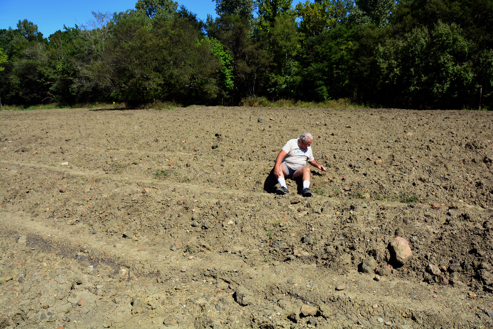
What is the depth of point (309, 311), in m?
3.355
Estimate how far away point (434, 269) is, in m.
3.750
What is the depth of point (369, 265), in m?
3.957
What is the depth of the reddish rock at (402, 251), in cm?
394.5
